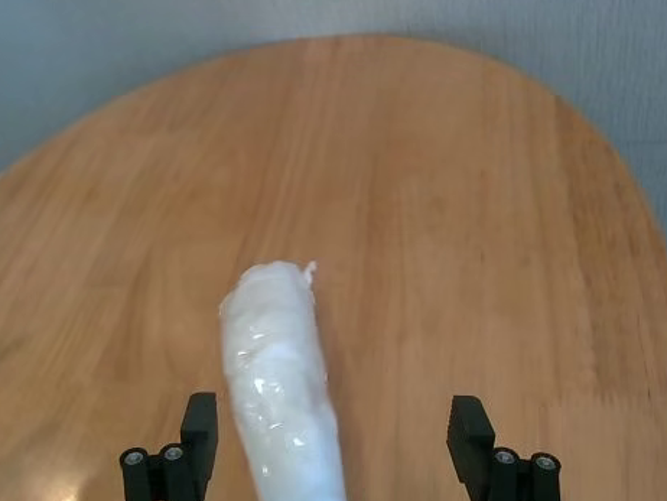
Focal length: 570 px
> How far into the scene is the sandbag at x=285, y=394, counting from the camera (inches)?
Approximately 9.5in.
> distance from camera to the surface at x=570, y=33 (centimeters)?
Approximately 43.1cm.
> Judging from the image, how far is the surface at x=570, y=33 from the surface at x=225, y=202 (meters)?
Approximately 0.282m.
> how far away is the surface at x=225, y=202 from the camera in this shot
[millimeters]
Approximately 404mm.
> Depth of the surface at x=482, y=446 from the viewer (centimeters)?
Approximately 15.3cm.
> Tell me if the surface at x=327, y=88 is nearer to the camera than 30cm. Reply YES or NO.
NO.
